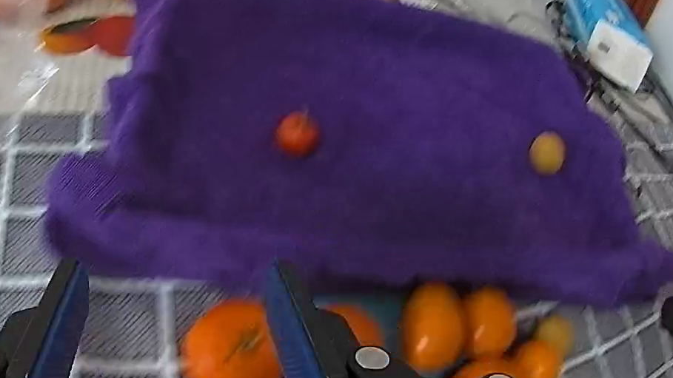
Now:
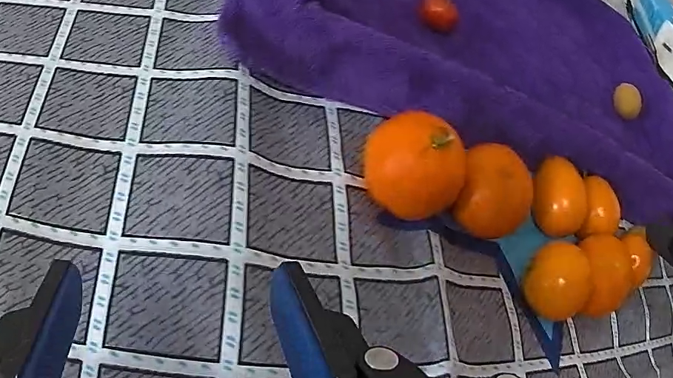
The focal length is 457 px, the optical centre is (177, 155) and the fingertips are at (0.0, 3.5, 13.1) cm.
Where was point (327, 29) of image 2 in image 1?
[136, 233]
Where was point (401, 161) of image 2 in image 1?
[209, 367]
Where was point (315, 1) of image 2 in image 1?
[121, 204]
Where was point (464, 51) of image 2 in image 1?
[332, 167]
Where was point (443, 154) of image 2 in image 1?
[247, 359]
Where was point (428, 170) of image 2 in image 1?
[234, 375]
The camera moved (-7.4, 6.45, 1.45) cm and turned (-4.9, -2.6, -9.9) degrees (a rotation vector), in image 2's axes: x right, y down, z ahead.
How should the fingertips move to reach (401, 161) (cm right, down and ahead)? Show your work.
Same point in image 1: (209, 367)
Lens distortion: too large to triangulate
Depth ≈ 14.9 cm
Right of the camera ≈ 8.0 cm
Down from the camera ≈ 0.2 cm
From the fingertips = (right, down, depth) − fingertips = (8.0, 0.2, 14.9) − (0.0, 3.5, 13.1) = (8.0, -3.3, 1.8) cm
If I closed now, would that point be between the fingertips? no
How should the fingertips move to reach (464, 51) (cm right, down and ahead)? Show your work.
Same point in image 1: (332, 167)
Lens distortion: too large to triangulate
Depth ≈ 22.3 cm
Right of the camera ≈ 16.8 cm
Down from the camera ≈ -6.1 cm
From the fingertips = (right, down, depth) − fingertips = (16.8, -6.1, 22.3) − (0.0, 3.5, 13.1) = (16.8, -9.6, 9.2) cm
If I closed now, would that point be between the fingertips? no
